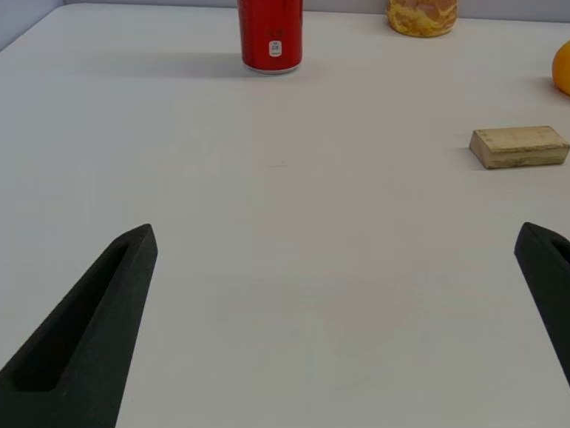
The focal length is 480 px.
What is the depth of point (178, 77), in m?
0.437
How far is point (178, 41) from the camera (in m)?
0.502
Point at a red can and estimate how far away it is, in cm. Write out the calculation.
Location: (271, 55)
Edge pixels: (240, 30), (301, 30)
Size in pixels = 301 − 240 = 61 px
True size ≈ 5.4 cm
Distance from the camera = focal length × true size / size in pixels = 480 × 5.4 / 61 = 42.5 cm
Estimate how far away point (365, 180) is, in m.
0.323
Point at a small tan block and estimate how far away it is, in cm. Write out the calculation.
Location: (527, 145)
Edge pixels: (471, 150), (568, 144)
Size in pixels = √((568 − 471)² + (150 − 144)²) = 97 px
True size ≈ 6.7 cm
Distance from the camera = focal length × true size / size in pixels = 480 × 6.7 / 97 = 33.2 cm
